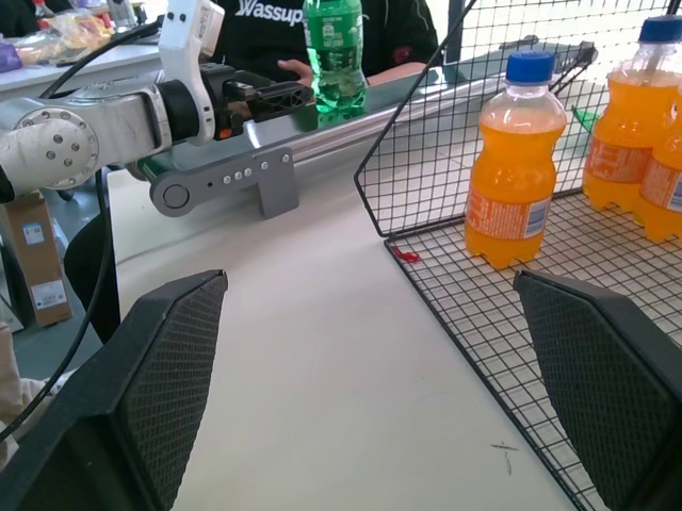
Give me the direct distance from the point at x=232, y=96 to the point at x=602, y=296. Give it in metres. Roughly is fine.
0.35 m

Need depth of the point at x=419, y=207 from the camera. Give it in metres. Roughly is fine.
0.42 m

What's the z-distance of the point at x=602, y=296 from the camera, in metres? Roughly is fine.
0.08 m

Camera distance of the point at x=384, y=249, in metres? Roughly is fine.
0.38 m

distance from camera to the point at x=304, y=311, in metres? Roughly is fine.
0.33 m

If I'm looking through this camera, how far away is the point at x=368, y=220, in metres? Roughly is fine.
0.42 m

What is the distance between the point at x=46, y=299 and the point at x=384, y=249, measured point to point, in metres? Roughly is fine.
1.30 m

I'd like the distance from the camera to the point at x=46, y=299. Give it in metres. Roughly is fine.
1.28 m

